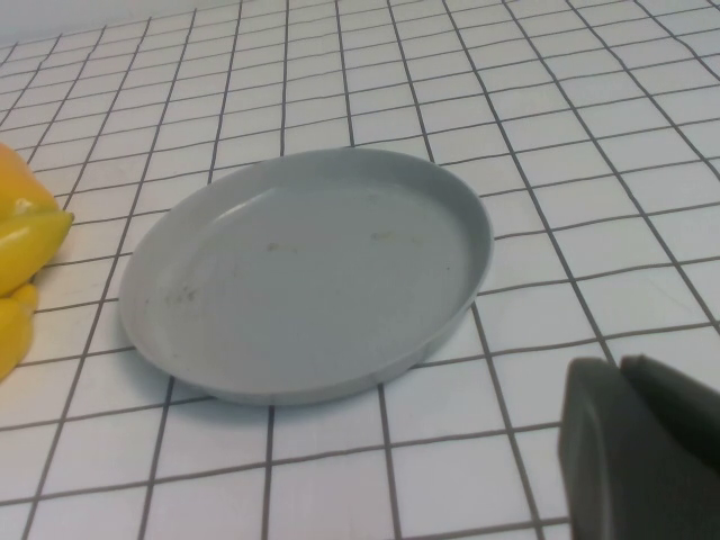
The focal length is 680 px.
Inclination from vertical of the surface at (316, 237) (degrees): 89 degrees
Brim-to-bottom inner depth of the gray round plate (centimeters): 1.5 cm
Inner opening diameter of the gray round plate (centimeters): 18.3 cm
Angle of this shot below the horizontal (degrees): 40 degrees
